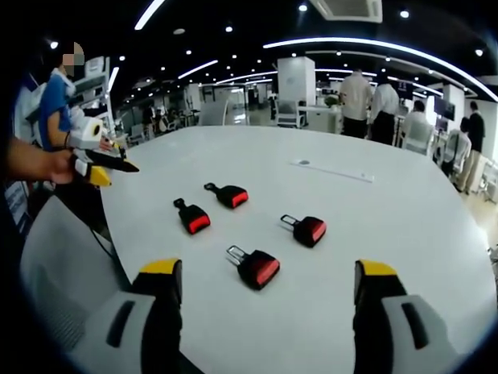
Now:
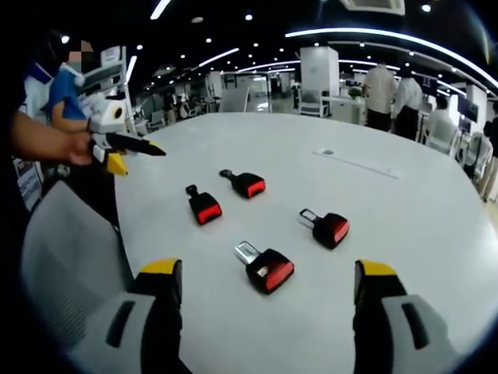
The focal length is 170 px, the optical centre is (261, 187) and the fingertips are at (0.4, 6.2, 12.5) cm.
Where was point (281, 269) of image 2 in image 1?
[269, 267]
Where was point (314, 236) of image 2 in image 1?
[295, 237]
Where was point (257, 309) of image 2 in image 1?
[249, 304]
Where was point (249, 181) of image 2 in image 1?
[232, 193]
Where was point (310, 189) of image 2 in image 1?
[289, 198]
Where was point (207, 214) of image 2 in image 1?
[197, 224]
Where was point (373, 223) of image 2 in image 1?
[349, 223]
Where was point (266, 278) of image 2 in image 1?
[255, 276]
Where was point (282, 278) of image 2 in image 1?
[270, 274]
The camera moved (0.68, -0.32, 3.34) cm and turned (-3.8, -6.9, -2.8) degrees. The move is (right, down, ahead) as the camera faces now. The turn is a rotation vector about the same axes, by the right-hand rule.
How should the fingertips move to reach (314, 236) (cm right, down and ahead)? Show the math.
In image 1: (295, 237)
Lens distortion: small
Corrected for the turn = (295, 237) rotated by (3.8, 6.9, 2.8) degrees = (314, 228)
Shift in y = 228 − 236 = -8 px, too small to triangulate
Depth by eye ≈ 24.6 cm
Right of the camera ≈ 8.3 cm
Down from the camera ≈ 7.5 cm
From the fingertips = (right, down, depth) − fingertips = (8.3, 7.5, 24.6) − (0.4, 6.2, 12.5) = (7.9, 1.3, 12.1) cm
Between the fingers? no
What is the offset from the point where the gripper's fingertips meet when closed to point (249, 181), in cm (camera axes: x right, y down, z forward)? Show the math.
In image 1: (232, 193)
Lens distortion: small
Corrected for the turn = (232, 193) rotated by (3.8, 6.9, 2.8) degrees = (253, 181)
Shift in x = 253 − 249 = 4 px, too small to triangulate
Depth by eye ≈ 35.2 cm
Right of the camera = (x − centre x) × depth / focal length = (249 − 261) × 35.2 / 170 = -2.5 cm
Down from the camera = (y − centre y) × depth / focal length = (181 − 187) × 35.2 / 170 = -1.2 cm
From the fingertips = (right, down, depth) − fingertips = (-2.5, -1.2, 35.2) − (0.4, 6.2, 12.5) = (-2.9, -7.4, 22.7) cm
Between the fingers? no
